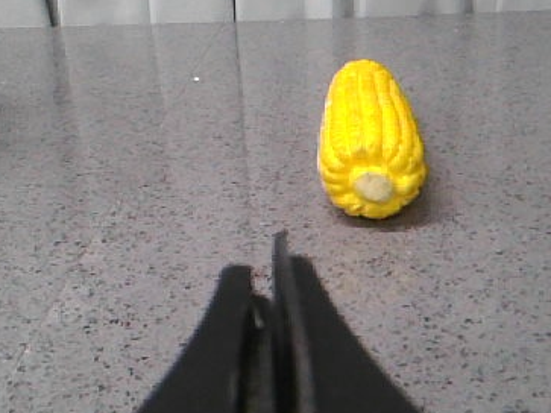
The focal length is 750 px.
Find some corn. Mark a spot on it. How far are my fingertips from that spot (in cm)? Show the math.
Where the fingertips would meet: at (274, 319), depth: about 11.7 cm
Corn: at (369, 140), depth: about 34.5 cm
Forward = object depth - fingertip depth = 34.5 - 11.7 = 22.8 cm
Right of the fingertips: about 5.0 cm
Down from the fingertips: about -2.0 cm
Total distance = sqrt(forward^2 + right^2 + down^2) = sqrt(22.8^2 + 5.0^2 + (-2.0)^2) = 23.4 cm
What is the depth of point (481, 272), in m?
0.32
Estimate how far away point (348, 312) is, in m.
0.29
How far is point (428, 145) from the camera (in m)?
0.45
